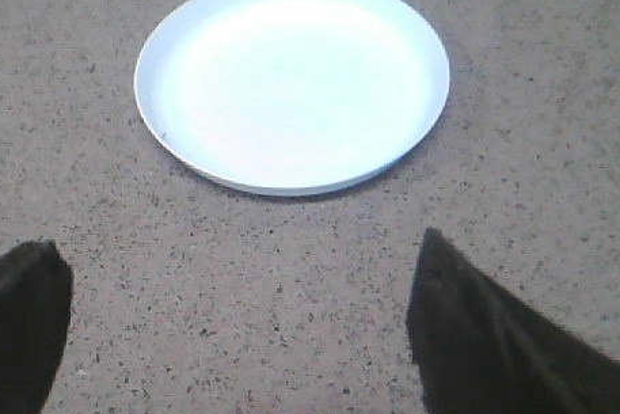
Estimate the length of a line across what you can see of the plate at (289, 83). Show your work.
Actual span ≈ 18.2 cm
Edge pixels: (134, 84), (448, 84)
Apparent span = 448 - 134 = 314 px
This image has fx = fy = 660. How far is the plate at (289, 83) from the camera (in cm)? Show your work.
Distance = focal length × actual span / apparent span = 660 × 18.2 / 314 = 38.3 cm
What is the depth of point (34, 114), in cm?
40.9
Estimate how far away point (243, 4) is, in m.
0.452
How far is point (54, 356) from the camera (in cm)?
10.8
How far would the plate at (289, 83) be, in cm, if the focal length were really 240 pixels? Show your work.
Distance = focal length × actual span / apparent span = 240 × 18.2 / 314 = 13.9 cm
